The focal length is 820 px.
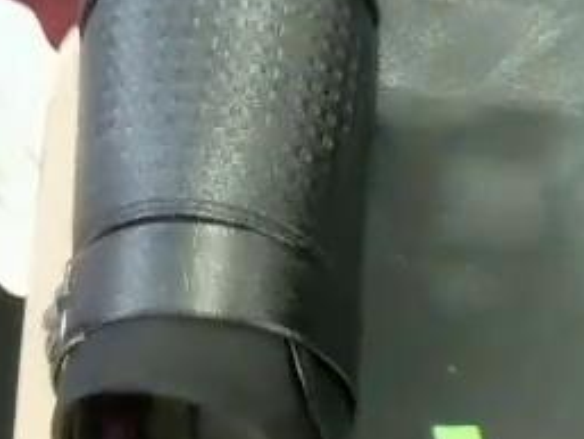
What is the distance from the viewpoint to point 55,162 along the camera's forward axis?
35.6 cm

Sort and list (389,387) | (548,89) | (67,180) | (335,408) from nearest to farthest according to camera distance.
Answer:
1. (335,408)
2. (548,89)
3. (389,387)
4. (67,180)

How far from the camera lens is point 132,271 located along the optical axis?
0.17 m

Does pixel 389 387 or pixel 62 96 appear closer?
pixel 389 387

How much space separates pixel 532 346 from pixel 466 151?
0.06 metres

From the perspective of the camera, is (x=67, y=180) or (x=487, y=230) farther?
(x=67, y=180)

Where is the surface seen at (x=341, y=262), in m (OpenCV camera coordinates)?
(0.012, 0.010, 0.190)

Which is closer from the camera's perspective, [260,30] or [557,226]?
[260,30]

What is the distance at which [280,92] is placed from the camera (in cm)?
18.7

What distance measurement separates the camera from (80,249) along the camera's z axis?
0.19 metres

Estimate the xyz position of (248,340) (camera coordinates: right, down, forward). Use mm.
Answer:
(-9, 25, 167)

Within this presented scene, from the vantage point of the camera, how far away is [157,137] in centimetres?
18.4

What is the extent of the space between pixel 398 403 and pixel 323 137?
0.335ft

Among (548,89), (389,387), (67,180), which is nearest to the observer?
(548,89)

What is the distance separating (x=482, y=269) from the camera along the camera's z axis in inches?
9.50

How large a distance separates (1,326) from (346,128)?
31.26 inches

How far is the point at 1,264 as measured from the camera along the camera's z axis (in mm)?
871

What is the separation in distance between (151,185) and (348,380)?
6.3 centimetres

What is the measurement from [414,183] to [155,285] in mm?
99

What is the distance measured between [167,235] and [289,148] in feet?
0.11

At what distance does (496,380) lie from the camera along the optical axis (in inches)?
9.65

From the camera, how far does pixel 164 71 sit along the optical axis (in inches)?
7.40

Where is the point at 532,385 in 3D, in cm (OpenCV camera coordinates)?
(7.4, 5.0, 24.3)
